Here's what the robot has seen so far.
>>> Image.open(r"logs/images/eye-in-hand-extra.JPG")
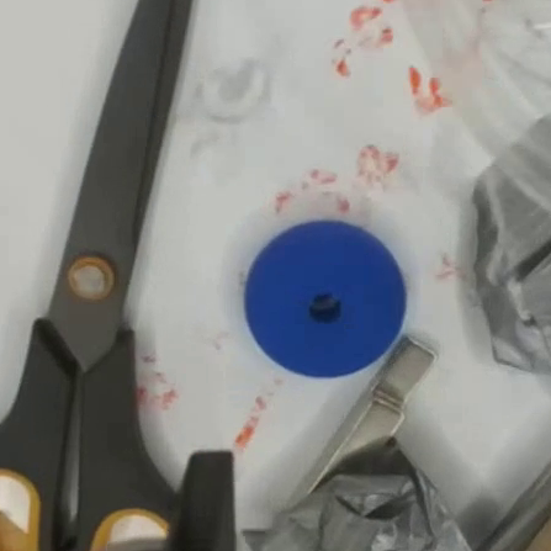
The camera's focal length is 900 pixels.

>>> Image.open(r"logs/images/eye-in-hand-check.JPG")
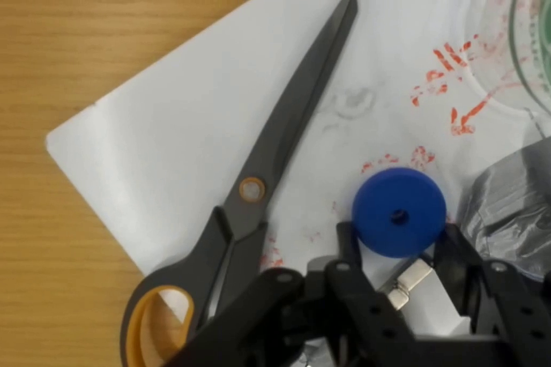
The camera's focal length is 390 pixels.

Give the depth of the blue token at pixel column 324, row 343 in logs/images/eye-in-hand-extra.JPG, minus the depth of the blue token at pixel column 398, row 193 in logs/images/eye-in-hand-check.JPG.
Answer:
5.8 centimetres.
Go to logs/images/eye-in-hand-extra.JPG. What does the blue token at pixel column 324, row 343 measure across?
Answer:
Around 3.7 centimetres.
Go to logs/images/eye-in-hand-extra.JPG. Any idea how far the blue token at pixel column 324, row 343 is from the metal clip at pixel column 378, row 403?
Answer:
Around 2.2 centimetres.
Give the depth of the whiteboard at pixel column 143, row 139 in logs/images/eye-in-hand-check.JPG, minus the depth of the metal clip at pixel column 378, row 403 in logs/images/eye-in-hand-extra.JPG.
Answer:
-6.1 centimetres.
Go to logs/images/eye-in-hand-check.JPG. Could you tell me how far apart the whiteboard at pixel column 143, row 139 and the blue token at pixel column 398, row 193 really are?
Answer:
Around 10.5 centimetres.
